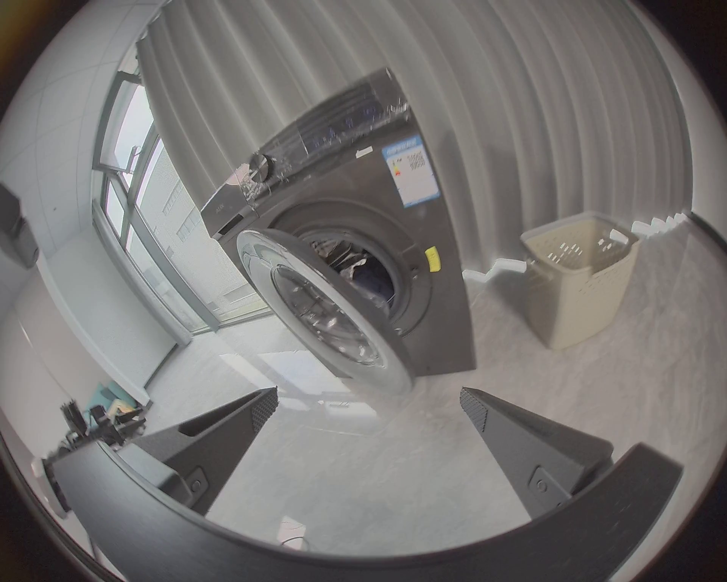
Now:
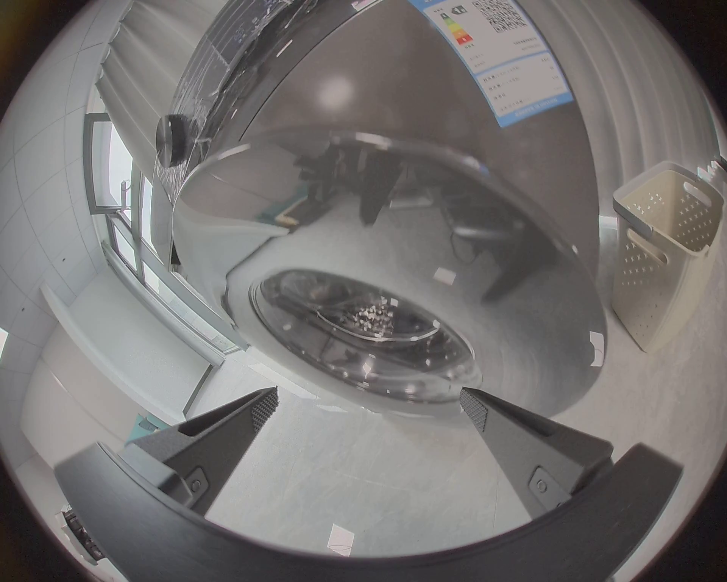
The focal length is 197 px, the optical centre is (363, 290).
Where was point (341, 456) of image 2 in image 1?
[302, 415]
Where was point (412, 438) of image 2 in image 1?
[361, 398]
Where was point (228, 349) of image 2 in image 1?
[197, 330]
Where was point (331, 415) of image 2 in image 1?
[296, 384]
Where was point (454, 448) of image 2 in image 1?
[392, 404]
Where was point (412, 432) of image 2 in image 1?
[361, 393]
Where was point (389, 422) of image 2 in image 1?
[344, 387]
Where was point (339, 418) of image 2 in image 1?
[303, 386]
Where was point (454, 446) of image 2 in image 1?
[392, 404]
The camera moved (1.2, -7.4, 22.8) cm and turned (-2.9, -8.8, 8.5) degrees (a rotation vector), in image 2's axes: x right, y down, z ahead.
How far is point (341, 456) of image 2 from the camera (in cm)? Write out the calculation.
In image 1: (302, 415)
Lens distortion: too large to triangulate
Estimated depth ≈ 59.3 cm
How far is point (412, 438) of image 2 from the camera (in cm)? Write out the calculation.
In image 1: (361, 398)
Lens distortion: too large to triangulate
Estimated depth ≈ 51.2 cm
